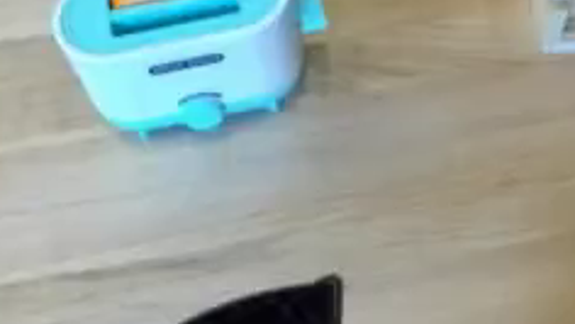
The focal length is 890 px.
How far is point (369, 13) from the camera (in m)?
0.603
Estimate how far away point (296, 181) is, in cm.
55.2
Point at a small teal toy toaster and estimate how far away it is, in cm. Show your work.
Pixel: (183, 28)
Edge pixels: (73, 66), (322, 17)
Span in the image = sqrt((322 - 73)^2 + (66 - 17)^2) = 254 px
Physical span ≈ 14.5 cm
Depth = focal length * physical span / span in the image = 890 * 14.5 / 254 = 50.8 cm
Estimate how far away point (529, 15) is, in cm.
59.2
